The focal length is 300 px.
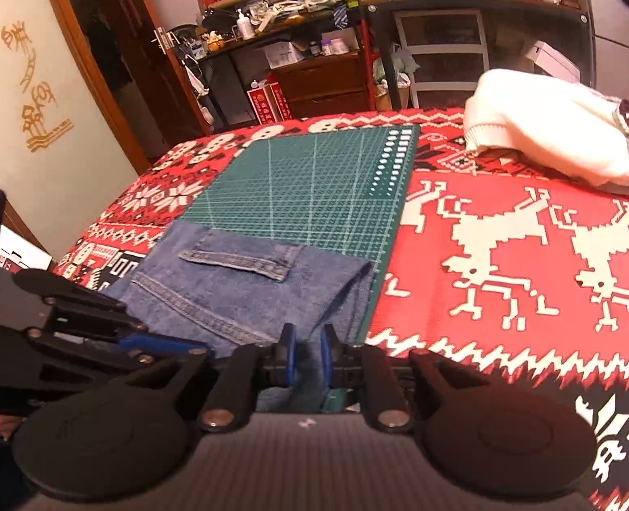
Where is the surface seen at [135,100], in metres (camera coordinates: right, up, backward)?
(-1.696, 1.494, -2.200)

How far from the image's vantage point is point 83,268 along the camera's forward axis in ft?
1.324

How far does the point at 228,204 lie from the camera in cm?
37.6

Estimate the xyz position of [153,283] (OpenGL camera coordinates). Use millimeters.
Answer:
(-152, -26, -253)

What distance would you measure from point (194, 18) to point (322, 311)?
237.4 centimetres

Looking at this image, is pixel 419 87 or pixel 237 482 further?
pixel 419 87

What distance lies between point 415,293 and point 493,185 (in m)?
0.158

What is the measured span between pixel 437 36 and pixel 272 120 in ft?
3.785

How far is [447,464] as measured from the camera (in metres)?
0.039

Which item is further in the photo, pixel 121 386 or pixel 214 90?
pixel 214 90

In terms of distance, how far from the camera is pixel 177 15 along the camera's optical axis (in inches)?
59.84

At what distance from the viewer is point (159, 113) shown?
7.237 ft

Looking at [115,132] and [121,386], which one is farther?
[115,132]

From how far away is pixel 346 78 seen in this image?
1318 mm

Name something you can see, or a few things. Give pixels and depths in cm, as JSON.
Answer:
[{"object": "ribbed hem", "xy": [486, 134], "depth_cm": 28.2}]

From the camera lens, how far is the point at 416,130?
15.24 inches

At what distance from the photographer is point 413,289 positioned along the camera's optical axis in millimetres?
209

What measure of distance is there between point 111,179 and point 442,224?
160.5 centimetres
